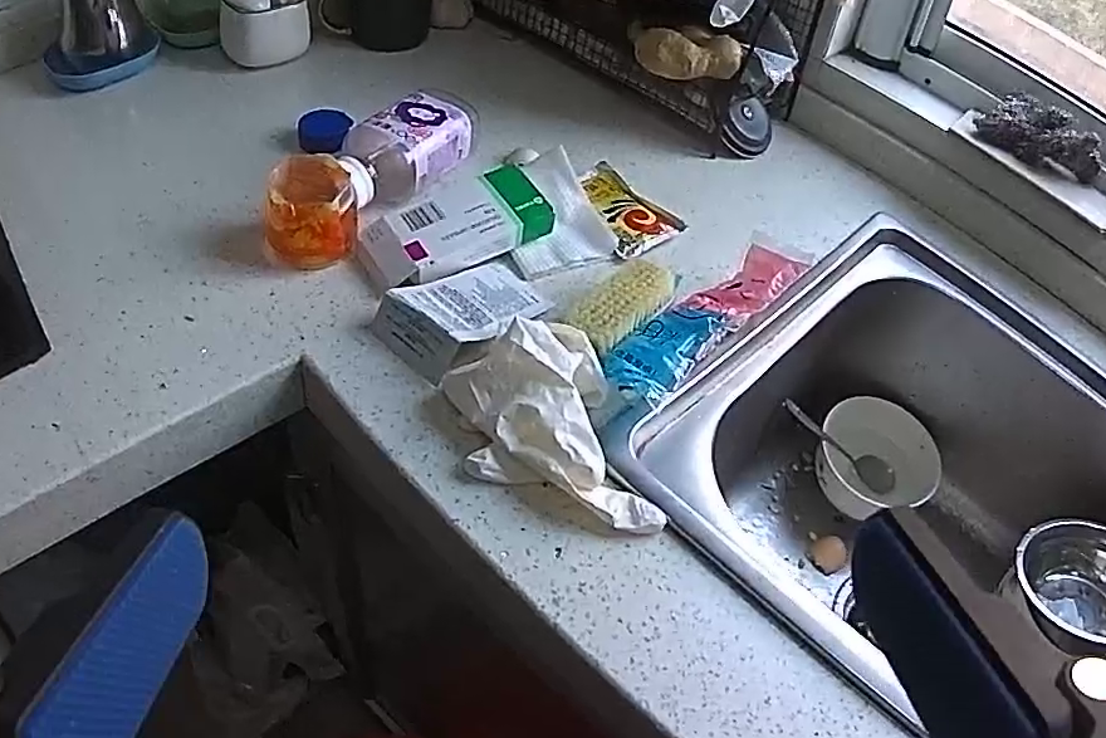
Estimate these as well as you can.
### What camera-frame translation would place the green-and-white box at pixel <459, 228> exactly where the steel sink at pixel <968, 429> is (left/right, up/down, forward/back)? No need to be exact.
right 0.44 metres; down 0.17 metres; forward 0.10 metres

### From the camera's view, compared with the purple bottle, is the steel sink at pixel <968, 429> right or left?
right

### Taking the steel sink at pixel <968, 429> as reference, does the orange jar lie to the right or left of it in the picture?
left

### Moving the steel sink at pixel <968, 429> toward the orange jar: up or down, as seen in the picture?
up

### is the steel sink at pixel <968, 429> down or up from the purple bottle in the photo? one word answer
down

